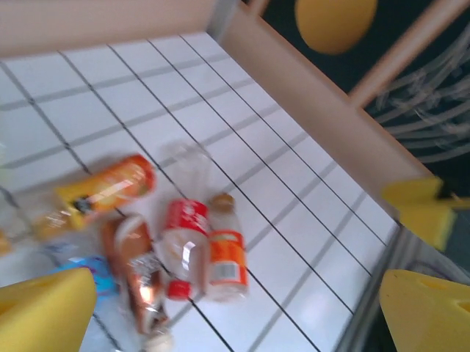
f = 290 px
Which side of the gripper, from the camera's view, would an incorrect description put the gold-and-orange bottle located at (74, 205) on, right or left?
right

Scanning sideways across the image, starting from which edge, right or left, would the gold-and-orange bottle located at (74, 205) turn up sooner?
left

